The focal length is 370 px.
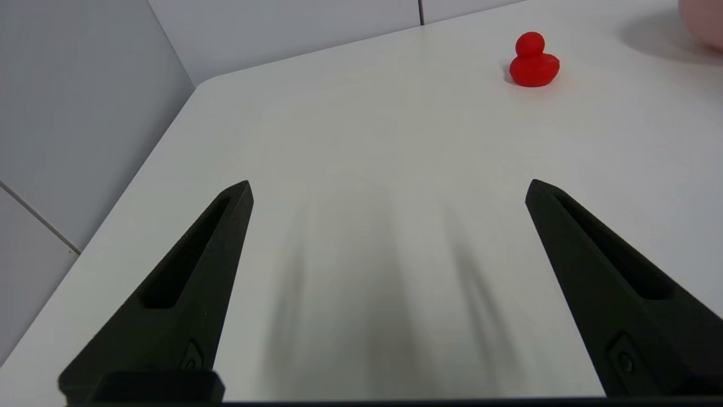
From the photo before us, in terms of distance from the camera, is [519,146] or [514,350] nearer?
[514,350]

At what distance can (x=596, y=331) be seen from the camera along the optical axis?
0.284ft

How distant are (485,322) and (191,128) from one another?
0.434m

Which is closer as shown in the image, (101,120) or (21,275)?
(21,275)

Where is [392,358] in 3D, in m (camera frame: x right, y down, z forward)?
(0.013, 0.078, 0.190)

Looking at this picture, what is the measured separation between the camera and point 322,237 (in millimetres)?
268

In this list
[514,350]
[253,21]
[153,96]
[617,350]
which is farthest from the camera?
[253,21]

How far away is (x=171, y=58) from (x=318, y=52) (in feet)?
0.768

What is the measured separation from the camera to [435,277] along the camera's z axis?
0.222 meters

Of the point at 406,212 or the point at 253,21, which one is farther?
the point at 253,21

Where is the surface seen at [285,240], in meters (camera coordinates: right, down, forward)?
(-0.061, 0.024, 0.274)

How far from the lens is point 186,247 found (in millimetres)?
91

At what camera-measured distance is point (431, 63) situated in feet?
1.508

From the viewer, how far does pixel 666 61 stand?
1.134 ft

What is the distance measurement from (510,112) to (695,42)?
0.677 ft

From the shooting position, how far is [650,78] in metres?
0.330

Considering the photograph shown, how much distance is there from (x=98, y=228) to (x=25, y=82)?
0.137m

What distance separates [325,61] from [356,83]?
0.385ft

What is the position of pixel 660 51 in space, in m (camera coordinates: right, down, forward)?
(0.294, -0.158, 0.362)

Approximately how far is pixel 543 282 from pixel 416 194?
112 mm

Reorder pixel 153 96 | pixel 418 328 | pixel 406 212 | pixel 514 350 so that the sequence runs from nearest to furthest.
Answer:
pixel 514 350
pixel 418 328
pixel 406 212
pixel 153 96

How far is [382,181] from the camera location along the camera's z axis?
30.3 cm

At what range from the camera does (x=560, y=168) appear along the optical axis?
0.268 metres
